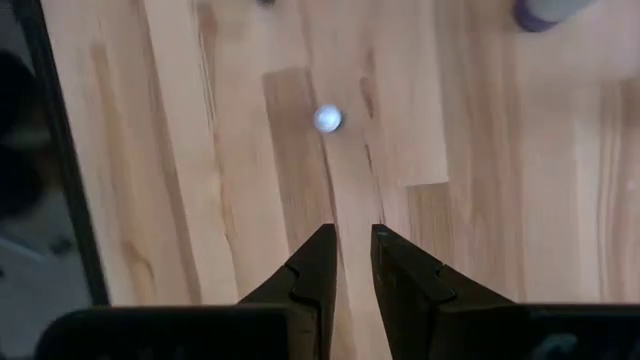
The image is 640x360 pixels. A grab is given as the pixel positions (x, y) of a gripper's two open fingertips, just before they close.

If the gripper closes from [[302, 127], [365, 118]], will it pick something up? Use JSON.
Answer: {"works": true}

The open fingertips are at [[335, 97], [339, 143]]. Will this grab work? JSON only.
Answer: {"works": true}

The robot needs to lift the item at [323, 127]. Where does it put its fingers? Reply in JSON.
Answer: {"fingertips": [[309, 121], [357, 121]]}

